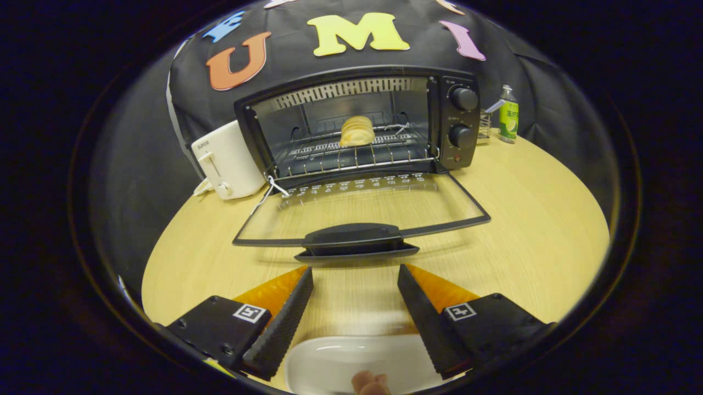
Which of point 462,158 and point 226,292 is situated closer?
point 226,292

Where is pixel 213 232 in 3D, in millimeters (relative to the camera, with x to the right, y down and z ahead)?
(-254, 57, 243)

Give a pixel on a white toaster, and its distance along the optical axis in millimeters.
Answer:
(228, 162), 240 millimeters

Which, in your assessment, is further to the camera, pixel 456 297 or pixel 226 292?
pixel 226 292

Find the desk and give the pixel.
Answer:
(527, 219)

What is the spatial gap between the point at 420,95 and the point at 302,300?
0.301 metres

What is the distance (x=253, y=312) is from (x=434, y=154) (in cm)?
27.4

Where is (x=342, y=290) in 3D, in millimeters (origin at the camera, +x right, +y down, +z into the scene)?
(-12, 89, 146)

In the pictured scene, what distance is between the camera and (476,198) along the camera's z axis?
211mm

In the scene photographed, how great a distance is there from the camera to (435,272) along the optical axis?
144 mm

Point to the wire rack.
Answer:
(351, 153)

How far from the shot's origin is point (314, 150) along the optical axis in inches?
11.86

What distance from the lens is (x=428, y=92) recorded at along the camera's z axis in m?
0.169

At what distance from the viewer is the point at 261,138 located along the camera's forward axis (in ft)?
0.690

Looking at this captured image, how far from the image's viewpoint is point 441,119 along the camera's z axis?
0.187m

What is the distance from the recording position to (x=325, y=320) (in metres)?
0.121

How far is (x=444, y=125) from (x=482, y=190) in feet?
0.405

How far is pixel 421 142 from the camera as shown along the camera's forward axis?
25.2cm

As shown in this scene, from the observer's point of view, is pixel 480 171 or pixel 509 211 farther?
pixel 480 171

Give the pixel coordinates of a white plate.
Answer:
[351,362]

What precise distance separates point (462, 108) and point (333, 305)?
286 mm

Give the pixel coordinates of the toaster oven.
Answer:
(362,126)

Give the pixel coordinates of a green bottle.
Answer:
(508, 115)
